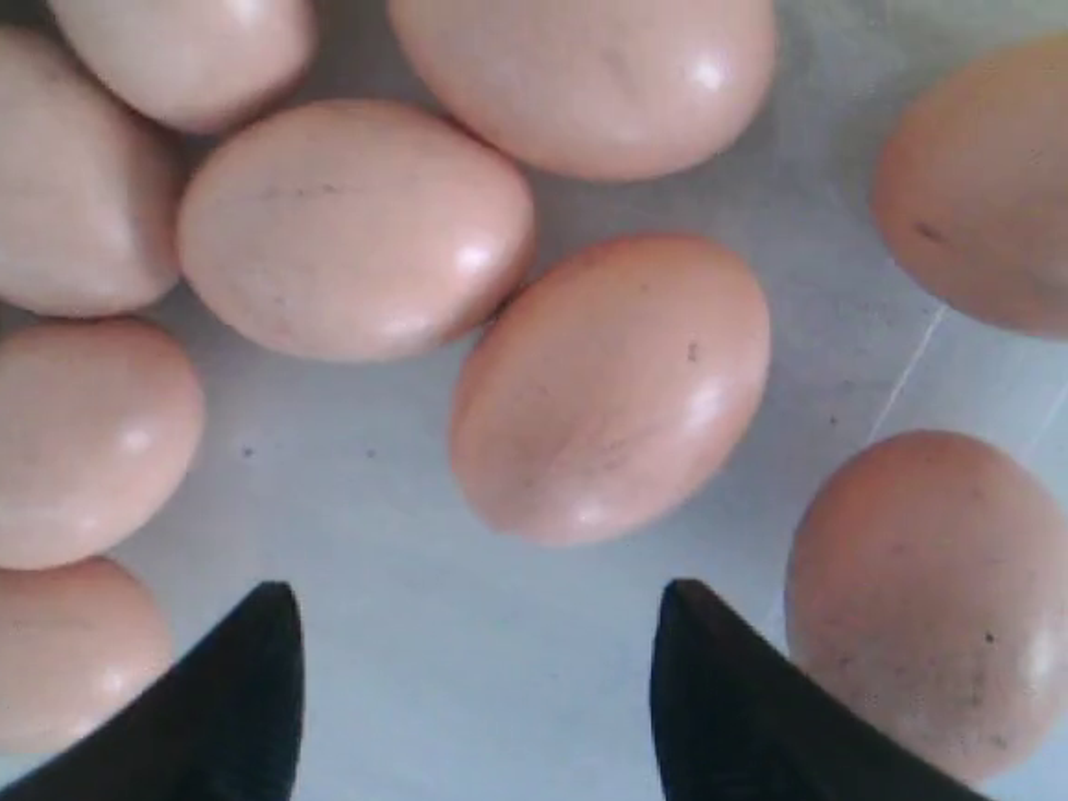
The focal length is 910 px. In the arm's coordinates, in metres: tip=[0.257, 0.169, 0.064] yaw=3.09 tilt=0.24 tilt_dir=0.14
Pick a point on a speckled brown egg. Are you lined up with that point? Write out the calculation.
Speckled brown egg: pixel (11, 663)
Going straight down, the gripper lands at: (511, 545)
Error right in the picture ≈ -0.093 m
Error up in the picture ≈ -0.038 m
Picture right, in the arm's axes = (cos(yaw), sin(yaw)) = (cos(3.09), sin(3.09)) = (-0.999, 0.052)
Picture up, in the arm's axes = (-sin(yaw), cos(yaw)) = (-0.052, -0.999)
Move = error right * picture right + error up * picture up = -0.093 * (-0.999, 0.052) + (-0.038) * (-0.052, -0.999) = (0.095, 0.033) m
New position = tip + move = (0.257, 0.169) + (0.095, 0.033) = (0.352, 0.202) m
Distance to move = sqrt(0.095^2 + 0.033^2) = 0.101 m
Lined up (within 0.02 m)? 0.101 >= 0.02, so no
